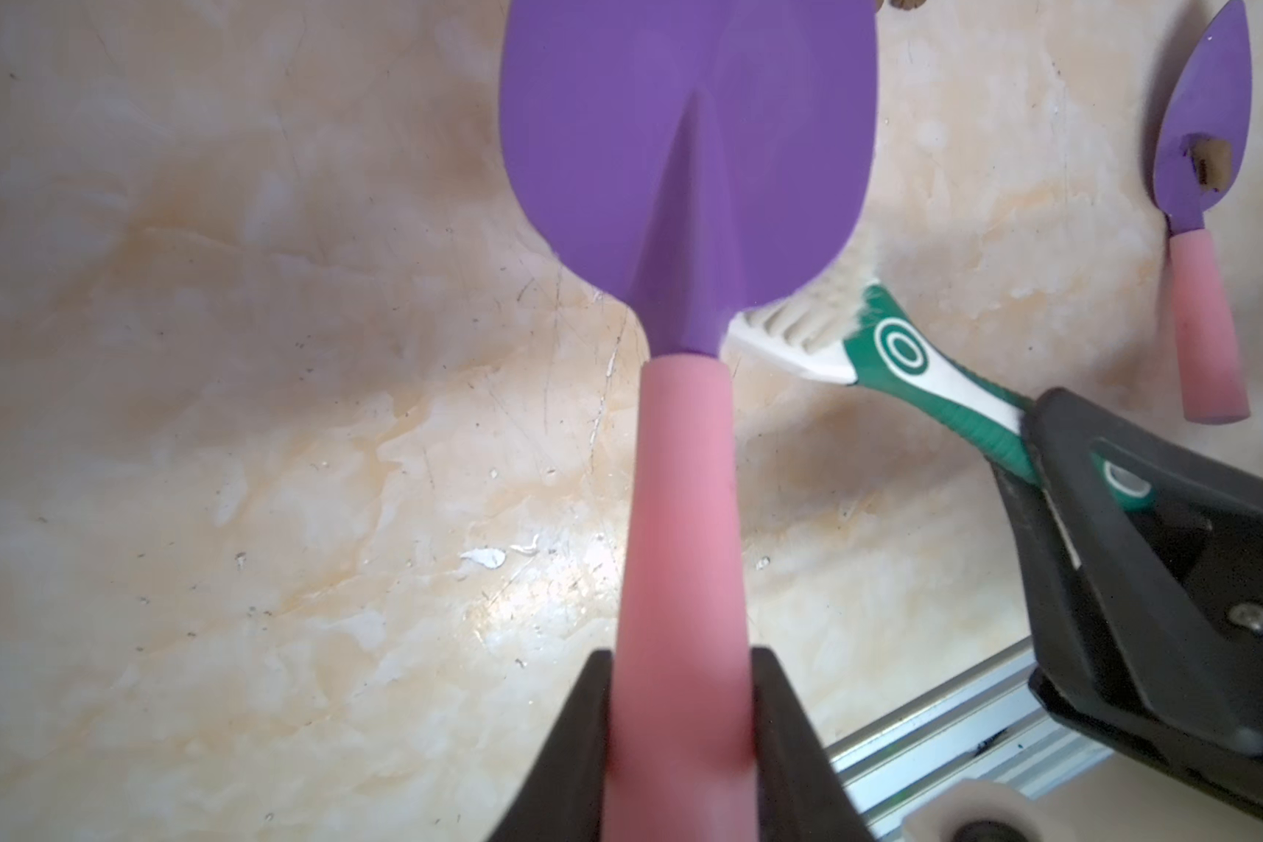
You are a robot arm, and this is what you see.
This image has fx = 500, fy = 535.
| camera range to the pink handle at 1208,346 | 27.4cm |
| measured depth of the purple blade at 687,88 | 9.1cm |
| the pink handle at 1208,346 end-to-end length | 10.3cm |
